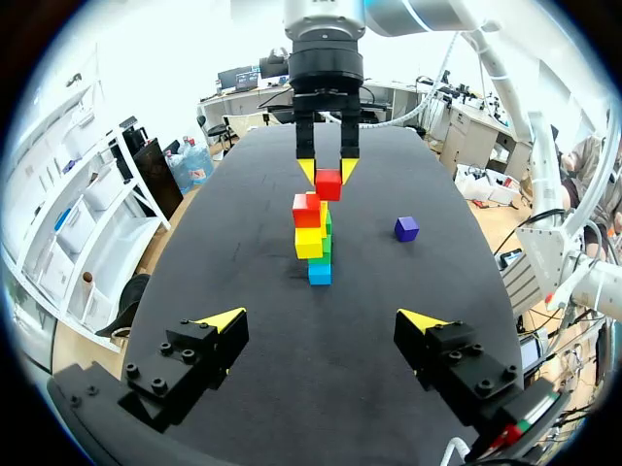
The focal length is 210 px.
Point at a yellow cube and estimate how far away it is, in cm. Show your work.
Location: (307, 242)
Edges: (308, 228), (308, 258)
Size in pixels = 258 − 228 = 30 px
True size ≈ 3.6 cm
Depth = focal length × true size ÷ size in pixels = 210 × 3.6 ÷ 30 = 25.2 cm
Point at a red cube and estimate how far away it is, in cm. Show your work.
Location: (327, 177)
Edges: (328, 169), (328, 200)
Size in pixels = 200 − 169 = 31 px
True size ≈ 3.9 cm
Depth = focal length × true size ÷ size in pixels = 210 × 3.9 ÷ 31 = 26.4 cm
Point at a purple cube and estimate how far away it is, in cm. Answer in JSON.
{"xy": [406, 228], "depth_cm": 31.7}
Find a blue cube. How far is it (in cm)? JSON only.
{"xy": [321, 276], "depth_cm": 27.6}
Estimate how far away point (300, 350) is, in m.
0.231
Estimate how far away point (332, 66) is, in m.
0.123
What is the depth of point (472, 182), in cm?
145.1
